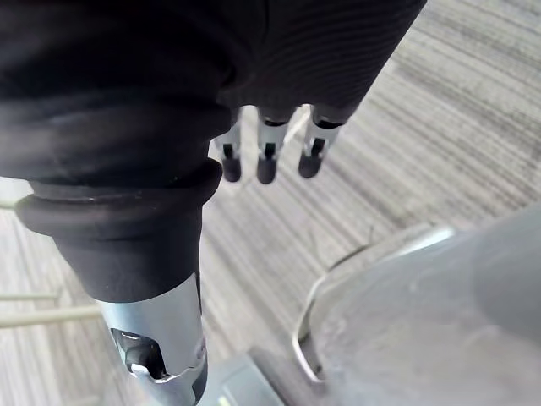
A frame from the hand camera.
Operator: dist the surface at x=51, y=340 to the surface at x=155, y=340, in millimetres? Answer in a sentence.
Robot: I'd say 1393 mm.
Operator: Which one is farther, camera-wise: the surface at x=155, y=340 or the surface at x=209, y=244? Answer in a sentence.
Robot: That would be the surface at x=209, y=244.
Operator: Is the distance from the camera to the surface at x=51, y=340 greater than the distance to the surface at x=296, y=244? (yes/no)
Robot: yes
